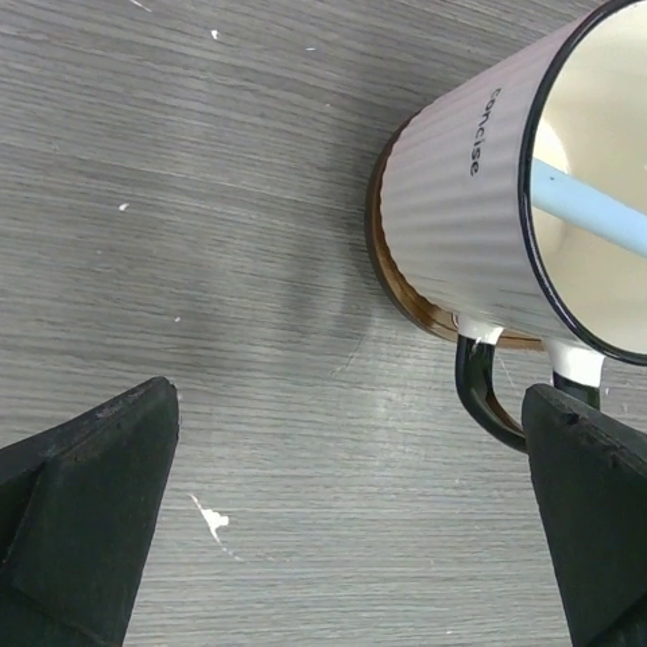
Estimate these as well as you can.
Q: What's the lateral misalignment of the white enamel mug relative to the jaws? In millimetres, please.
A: 86 mm to the right
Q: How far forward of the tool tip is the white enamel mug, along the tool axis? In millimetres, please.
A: ~77 mm
